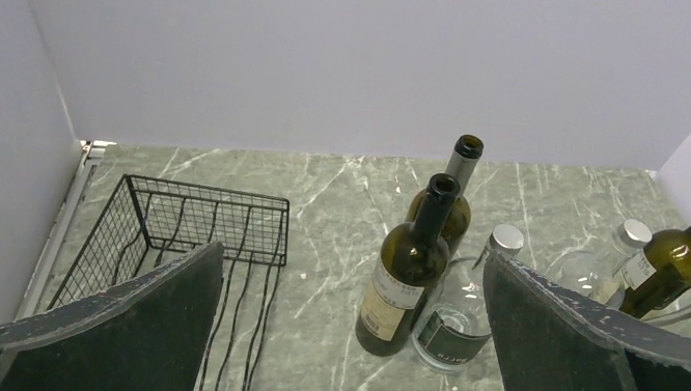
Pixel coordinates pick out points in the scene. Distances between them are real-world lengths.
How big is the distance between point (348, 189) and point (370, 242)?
120mm

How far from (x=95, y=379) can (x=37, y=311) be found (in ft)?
2.037

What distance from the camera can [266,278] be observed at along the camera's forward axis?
648 mm

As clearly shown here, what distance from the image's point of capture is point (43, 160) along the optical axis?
0.673m

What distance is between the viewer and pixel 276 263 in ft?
2.189

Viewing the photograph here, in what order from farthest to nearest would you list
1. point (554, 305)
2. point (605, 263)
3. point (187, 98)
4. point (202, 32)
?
point (187, 98)
point (202, 32)
point (605, 263)
point (554, 305)

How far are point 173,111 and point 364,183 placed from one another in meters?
0.346

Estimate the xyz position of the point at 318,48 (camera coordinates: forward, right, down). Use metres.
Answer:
(0.701, -0.042, -0.229)

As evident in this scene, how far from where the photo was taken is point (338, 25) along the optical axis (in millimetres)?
677

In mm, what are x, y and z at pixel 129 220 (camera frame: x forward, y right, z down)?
(684, -321, 37)

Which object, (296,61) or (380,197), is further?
(380,197)

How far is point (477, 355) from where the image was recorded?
610 mm

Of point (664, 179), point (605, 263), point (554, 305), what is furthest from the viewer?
point (664, 179)

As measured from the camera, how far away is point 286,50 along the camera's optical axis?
0.701 metres

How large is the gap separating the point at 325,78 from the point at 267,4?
14.6cm

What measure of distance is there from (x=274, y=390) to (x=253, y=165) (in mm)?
398

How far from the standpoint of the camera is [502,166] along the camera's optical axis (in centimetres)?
90.4

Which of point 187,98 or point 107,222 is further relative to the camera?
point 187,98

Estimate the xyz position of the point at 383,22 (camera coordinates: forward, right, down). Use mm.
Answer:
(678, 58, -262)

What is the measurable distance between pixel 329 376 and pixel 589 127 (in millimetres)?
696

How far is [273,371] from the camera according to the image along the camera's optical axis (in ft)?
1.829

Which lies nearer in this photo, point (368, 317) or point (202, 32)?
point (368, 317)

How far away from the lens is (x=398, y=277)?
463 millimetres
